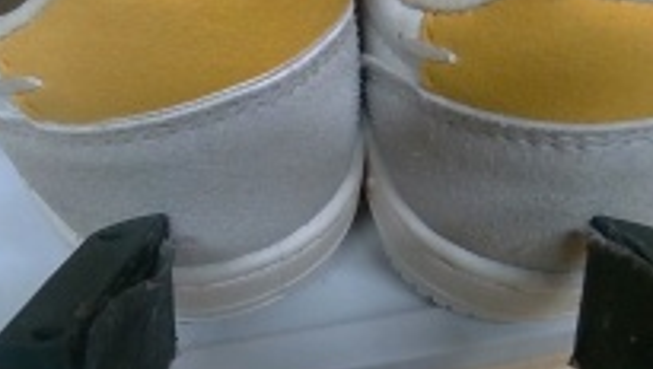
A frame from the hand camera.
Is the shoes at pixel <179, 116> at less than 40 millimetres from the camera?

No.

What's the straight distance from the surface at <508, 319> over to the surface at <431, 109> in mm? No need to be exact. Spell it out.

Forty-seven millimetres.

